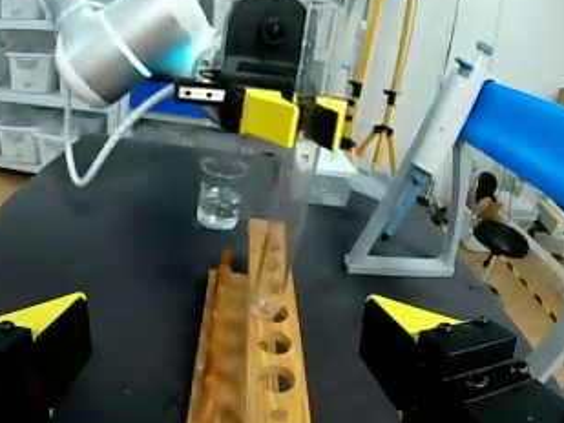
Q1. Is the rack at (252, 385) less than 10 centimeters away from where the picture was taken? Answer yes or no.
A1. No

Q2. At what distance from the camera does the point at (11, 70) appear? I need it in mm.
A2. ~1635 millimeters

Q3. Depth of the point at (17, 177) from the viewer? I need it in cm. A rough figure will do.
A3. ~193 centimeters

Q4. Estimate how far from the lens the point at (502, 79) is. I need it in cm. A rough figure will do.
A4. ~249 centimeters

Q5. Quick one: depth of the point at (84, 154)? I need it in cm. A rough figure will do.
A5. ~65 centimeters

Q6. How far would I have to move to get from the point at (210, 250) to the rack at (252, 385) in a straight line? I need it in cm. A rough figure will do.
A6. ~28 centimeters

